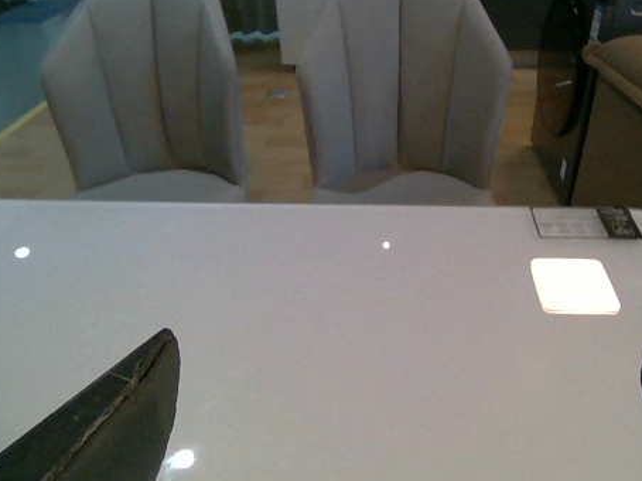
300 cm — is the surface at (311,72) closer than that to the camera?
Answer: Yes.
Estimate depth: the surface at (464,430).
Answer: Approximately 50.2 cm.
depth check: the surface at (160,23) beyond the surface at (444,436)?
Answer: Yes.
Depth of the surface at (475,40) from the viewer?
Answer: Approximately 117.4 cm.
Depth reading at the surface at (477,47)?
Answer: Approximately 117.7 cm.
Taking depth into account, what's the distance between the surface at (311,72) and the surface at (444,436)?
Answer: Approximately 93.4 cm.
